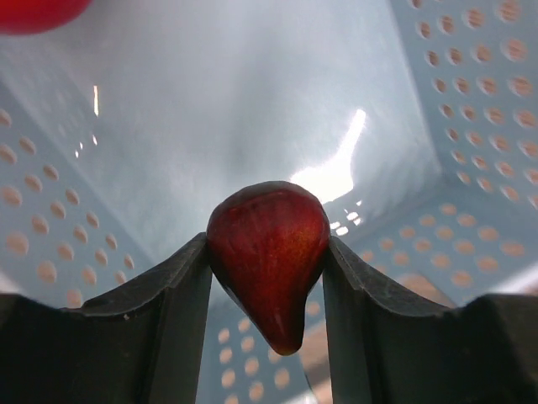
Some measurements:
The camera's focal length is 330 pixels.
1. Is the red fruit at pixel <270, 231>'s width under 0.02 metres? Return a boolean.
False
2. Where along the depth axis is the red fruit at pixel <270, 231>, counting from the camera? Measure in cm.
11.4 centimetres.
